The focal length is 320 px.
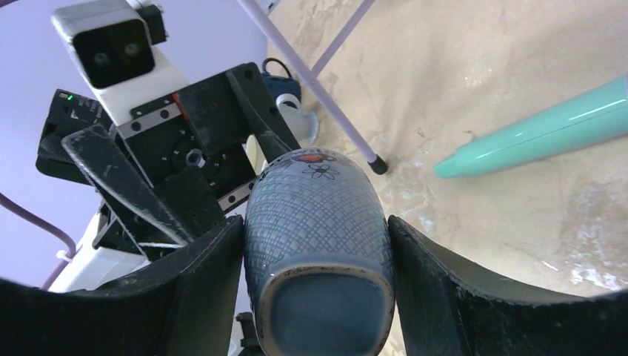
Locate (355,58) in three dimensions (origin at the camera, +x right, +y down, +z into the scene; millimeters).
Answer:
(55, -190, 495)

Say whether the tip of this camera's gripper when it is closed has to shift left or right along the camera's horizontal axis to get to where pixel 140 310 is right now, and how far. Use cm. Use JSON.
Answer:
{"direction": "left", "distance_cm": 3.1}

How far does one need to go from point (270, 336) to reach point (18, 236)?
0.88 meters

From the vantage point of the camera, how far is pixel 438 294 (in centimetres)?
8.3

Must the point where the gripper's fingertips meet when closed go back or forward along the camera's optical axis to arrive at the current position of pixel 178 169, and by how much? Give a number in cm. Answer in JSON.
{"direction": "forward", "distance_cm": 7.3}

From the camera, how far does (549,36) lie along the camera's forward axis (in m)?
0.25

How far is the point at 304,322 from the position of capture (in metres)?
0.10

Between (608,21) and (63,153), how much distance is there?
1.344ft

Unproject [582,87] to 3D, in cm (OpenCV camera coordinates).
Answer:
(19.4, -7.0, 23.5)

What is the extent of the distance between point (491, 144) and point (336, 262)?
22.7 centimetres

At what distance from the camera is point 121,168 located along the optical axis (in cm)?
18.4

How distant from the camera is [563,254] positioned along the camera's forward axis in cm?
24.8

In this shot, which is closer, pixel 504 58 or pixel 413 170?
pixel 504 58

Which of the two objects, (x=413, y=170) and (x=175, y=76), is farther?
(x=413, y=170)

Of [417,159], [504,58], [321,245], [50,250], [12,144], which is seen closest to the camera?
[321,245]

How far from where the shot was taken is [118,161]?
0.18m

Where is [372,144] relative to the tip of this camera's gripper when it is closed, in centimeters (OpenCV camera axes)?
(7.7, -8.1, 31.1)

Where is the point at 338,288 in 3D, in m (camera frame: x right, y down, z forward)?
(0.006, 0.033, 0.099)

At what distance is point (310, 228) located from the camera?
10.5cm

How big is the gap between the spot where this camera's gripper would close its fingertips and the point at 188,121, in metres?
0.13

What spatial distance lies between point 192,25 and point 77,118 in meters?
0.69

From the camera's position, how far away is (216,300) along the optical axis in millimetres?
99

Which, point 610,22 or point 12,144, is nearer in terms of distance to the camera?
point 610,22

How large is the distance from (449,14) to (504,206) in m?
0.21

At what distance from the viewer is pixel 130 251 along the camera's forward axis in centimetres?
31.2

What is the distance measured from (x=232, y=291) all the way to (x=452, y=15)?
13.81 inches

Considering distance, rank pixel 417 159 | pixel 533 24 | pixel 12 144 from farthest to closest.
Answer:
1. pixel 12 144
2. pixel 417 159
3. pixel 533 24
